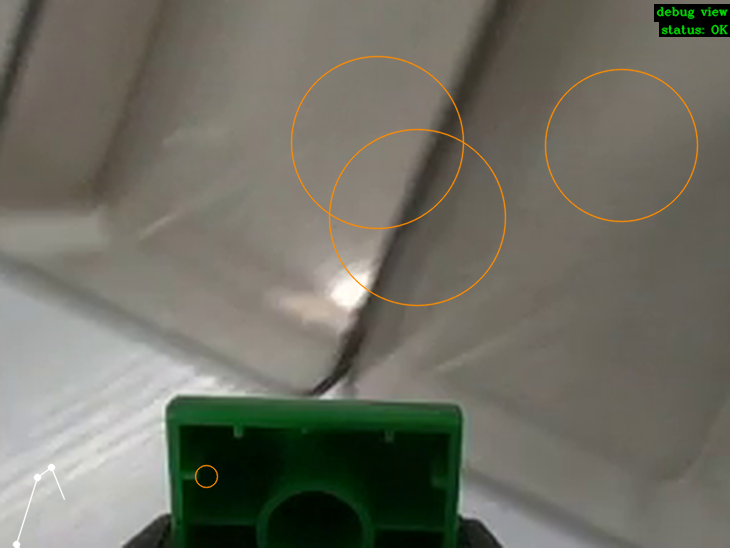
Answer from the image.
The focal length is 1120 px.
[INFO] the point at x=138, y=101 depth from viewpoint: 270 mm
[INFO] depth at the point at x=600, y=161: 252 mm
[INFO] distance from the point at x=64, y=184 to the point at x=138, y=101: 27 mm
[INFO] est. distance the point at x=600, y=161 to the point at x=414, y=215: 43 mm
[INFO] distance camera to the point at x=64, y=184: 275 mm
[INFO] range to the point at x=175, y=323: 272 mm
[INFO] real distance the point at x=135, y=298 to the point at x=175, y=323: 12 mm
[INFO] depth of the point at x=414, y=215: 260 mm
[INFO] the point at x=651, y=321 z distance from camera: 252 mm
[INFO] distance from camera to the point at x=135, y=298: 273 mm
